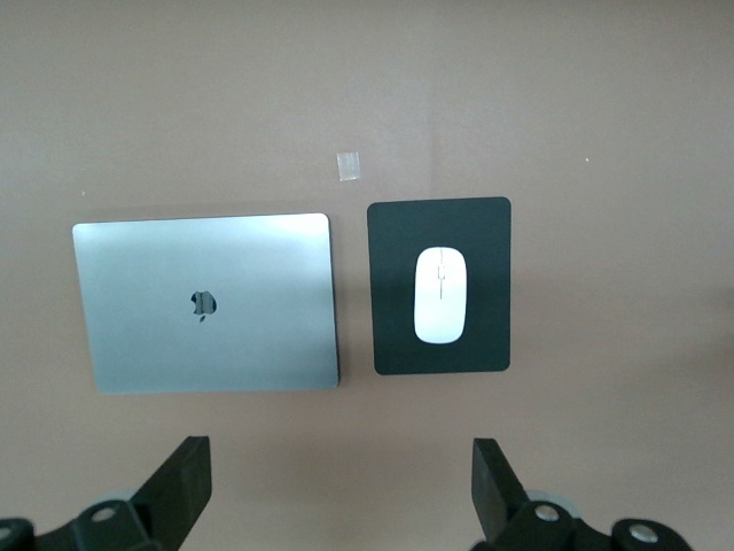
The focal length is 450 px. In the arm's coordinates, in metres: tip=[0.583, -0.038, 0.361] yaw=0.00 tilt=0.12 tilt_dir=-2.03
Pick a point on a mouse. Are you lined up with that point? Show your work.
Mouse: pixel (439, 312)
Going straight down, the gripper lands at: (378, 272)
Error right in the picture ≈ 0.072 m
Error up in the picture ≈ -0.049 m
Picture right, in the arm's axes = (cos(yaw), sin(yaw)) = (cos(0.00), sin(0.00)) = (1.000, 0.000)
Picture up, in the arm's axes = (-sin(yaw), cos(yaw)) = (0.000, 1.000)
Move = error right · picture right + error up · picture up = 0.072 · (1.000, 0.000) + (-0.049) · (0.000, 1.000) = (0.072, -0.049) m
Target = tip + move = (0.583, -0.038) + (0.072, -0.049) = (0.655, -0.087) m
Length of the move = √(0.072² + (-0.049)²) = 0.087 m
Lined up (within 0.02 m)? 0.087 ≥ 0.02, so no
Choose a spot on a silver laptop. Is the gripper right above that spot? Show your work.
Silver laptop: pixel (202, 304)
Going straight down, the gripper lands at: (378, 272)
Error right in the picture ≈ -0.210 m
Error up in the picture ≈ -0.035 m
Picture right, in the arm's axes = (cos(yaw), sin(yaw)) = (cos(0.00), sin(0.00)) = (1.000, 0.000)
Picture up, in the arm's axes = (-sin(yaw), cos(yaw)) = (0.000, 1.000)
Move = error right · picture right + error up · picture up = -0.210 · (1.000, 0.000) + (-0.035) · (0.000, 1.000) = (-0.210, -0.035) m
Target = tip + move = (0.583, -0.038) + (-0.210, -0.035) = (0.373, -0.073) m
Length of the move = √((-0.210)² + (-0.035)²) = 0.213 m
Lined up (within 0.02 m)? 0.213 ≥ 0.02, so no
